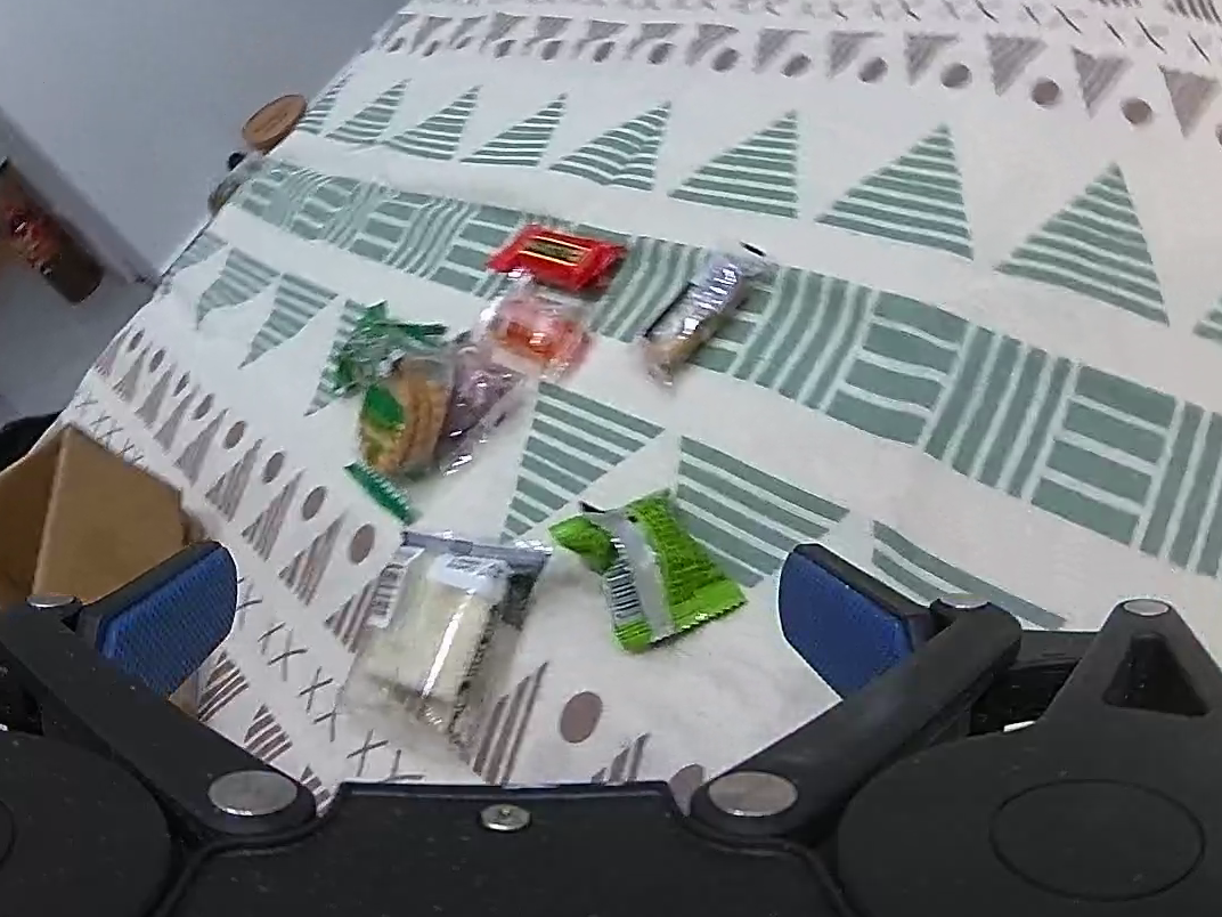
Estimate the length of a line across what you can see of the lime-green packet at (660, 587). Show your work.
Actual span ≈ 4.7 cm
Endpoints: (613, 509), (688, 632)
Span in pixels = √((688 − 613)² + (632 − 509)²) = 144 px
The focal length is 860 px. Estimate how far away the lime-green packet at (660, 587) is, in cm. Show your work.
Distance from the camera = focal length × actual span ÷ span in pixels = 860 × 4.7 ÷ 144 = 28.1 cm
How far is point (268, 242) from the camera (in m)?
0.59
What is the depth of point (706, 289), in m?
0.33
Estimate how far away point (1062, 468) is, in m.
0.23
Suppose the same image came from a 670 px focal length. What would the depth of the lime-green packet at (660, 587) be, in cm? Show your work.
Distance from the camera = focal length × actual span ÷ span in pixels = 670 × 4.7 ÷ 144 = 21.9 cm
